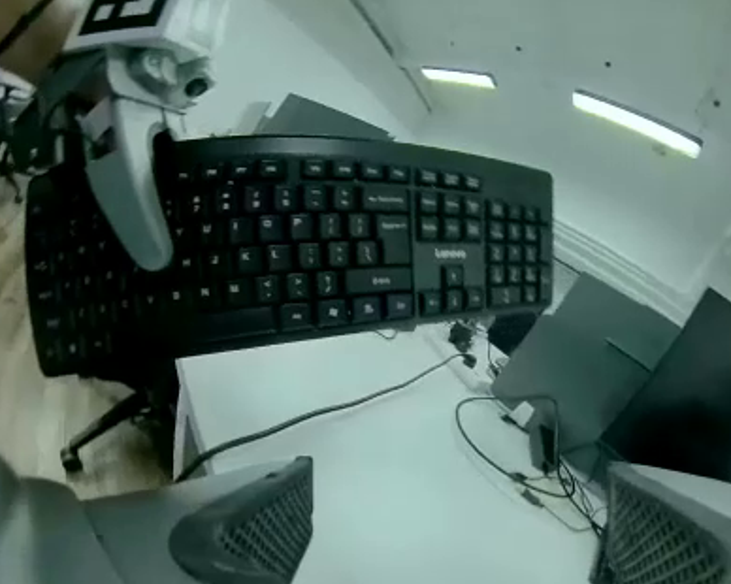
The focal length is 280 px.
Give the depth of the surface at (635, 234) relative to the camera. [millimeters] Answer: Approx. 2058 mm.
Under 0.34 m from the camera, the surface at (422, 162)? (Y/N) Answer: Y.
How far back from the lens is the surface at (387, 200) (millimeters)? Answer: Approx. 201 mm.
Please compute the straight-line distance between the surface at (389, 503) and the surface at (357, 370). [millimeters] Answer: Approx. 239 mm.
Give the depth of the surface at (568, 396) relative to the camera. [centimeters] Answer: Approx. 46.6 cm.
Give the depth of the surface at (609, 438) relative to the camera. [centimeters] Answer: Approx. 32.6 cm.
